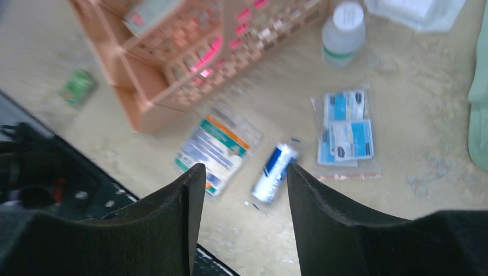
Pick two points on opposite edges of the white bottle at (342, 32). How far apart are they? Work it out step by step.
Actual span ≈ 4.6 cm
Edges: (326, 22), (361, 45)
Span in pixels = √((361 - 326)² + (45 - 22)²) = 42 px
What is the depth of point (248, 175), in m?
0.365
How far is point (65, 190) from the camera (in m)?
0.423
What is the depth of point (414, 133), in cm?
31.9
